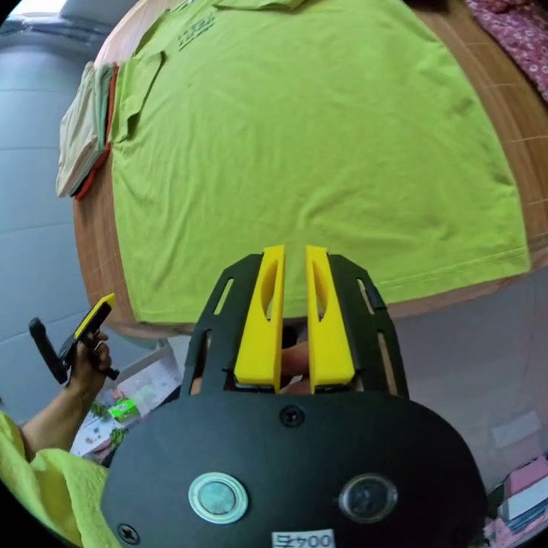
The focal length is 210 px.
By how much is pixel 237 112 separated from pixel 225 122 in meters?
0.018

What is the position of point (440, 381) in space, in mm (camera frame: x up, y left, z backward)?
(-431, -620, -576)

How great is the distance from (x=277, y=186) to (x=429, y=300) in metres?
0.179

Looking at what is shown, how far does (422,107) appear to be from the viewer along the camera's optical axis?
0.111 m

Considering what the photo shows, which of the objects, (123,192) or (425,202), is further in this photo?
(123,192)

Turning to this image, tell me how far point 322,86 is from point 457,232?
7.21 inches

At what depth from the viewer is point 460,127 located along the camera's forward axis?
0.331 feet

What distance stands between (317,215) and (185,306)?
23.0 cm

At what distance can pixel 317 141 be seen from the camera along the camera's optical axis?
0.161 metres

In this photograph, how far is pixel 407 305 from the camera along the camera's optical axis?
0.164 m

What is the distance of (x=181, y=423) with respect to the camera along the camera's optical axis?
0.046m

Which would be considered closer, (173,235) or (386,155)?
(386,155)

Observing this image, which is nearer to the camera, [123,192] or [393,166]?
[393,166]

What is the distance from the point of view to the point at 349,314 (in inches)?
2.98

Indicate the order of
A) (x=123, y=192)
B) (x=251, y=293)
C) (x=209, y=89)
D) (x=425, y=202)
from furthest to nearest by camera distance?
(x=123, y=192) → (x=209, y=89) → (x=425, y=202) → (x=251, y=293)

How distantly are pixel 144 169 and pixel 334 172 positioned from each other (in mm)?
317

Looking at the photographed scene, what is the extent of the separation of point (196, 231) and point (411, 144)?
251 mm

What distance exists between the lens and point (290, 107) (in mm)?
164

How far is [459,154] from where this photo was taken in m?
0.109

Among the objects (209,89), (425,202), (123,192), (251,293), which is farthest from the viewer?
(123,192)

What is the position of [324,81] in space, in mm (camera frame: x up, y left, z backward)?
(184, -43, -142)

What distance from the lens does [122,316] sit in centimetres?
46.6

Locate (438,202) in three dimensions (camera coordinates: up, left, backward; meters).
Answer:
(0.056, -0.132, -0.127)
